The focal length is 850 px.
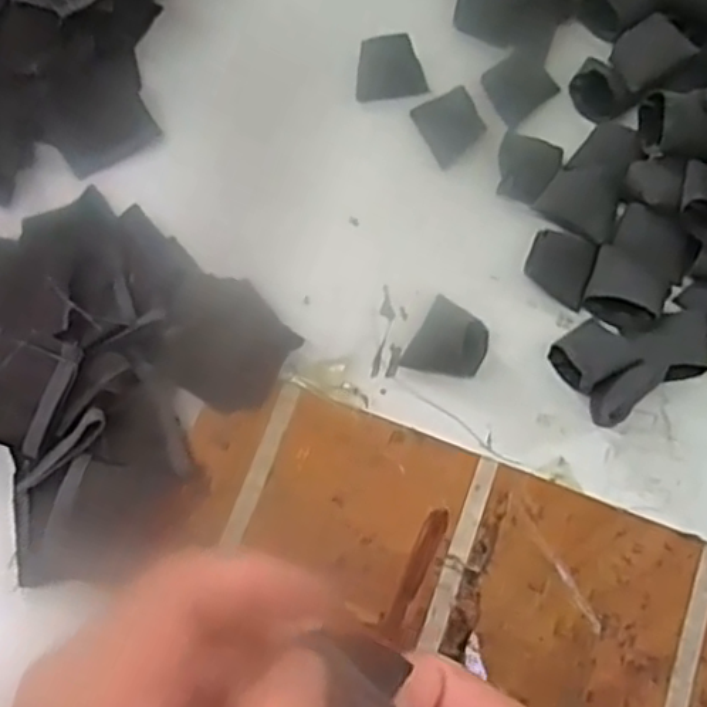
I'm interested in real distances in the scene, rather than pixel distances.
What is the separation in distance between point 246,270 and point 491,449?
16.0 centimetres

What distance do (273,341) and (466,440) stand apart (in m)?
0.108

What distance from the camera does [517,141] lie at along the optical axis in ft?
1.578

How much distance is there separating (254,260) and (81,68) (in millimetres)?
152

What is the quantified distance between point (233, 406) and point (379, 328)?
88 millimetres

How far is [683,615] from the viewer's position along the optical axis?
0.387 m

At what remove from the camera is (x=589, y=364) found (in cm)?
41.3

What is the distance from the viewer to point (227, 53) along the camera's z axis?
0.508 metres

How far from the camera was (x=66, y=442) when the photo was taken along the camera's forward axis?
0.394 meters

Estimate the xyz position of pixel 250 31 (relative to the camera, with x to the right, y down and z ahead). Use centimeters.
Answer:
(-6.4, -19.9, 51.4)

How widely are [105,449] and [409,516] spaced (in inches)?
5.72

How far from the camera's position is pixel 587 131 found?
48.1cm

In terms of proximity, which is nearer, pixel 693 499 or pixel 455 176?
pixel 693 499

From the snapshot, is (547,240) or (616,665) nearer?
(616,665)

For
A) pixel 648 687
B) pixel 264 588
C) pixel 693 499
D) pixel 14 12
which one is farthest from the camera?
pixel 14 12

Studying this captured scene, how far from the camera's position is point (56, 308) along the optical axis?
1.365 ft

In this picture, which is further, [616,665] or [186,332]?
[186,332]

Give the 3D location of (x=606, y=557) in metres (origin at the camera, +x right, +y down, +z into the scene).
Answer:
(0.117, 0.093, 0.395)

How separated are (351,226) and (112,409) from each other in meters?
0.162

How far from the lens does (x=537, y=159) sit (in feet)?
1.553

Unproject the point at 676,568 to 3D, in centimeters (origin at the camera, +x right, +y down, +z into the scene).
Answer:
(14.8, 9.8, 39.5)

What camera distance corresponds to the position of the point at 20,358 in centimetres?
40.1

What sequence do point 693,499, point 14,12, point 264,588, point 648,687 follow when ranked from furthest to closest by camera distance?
point 14,12, point 693,499, point 648,687, point 264,588
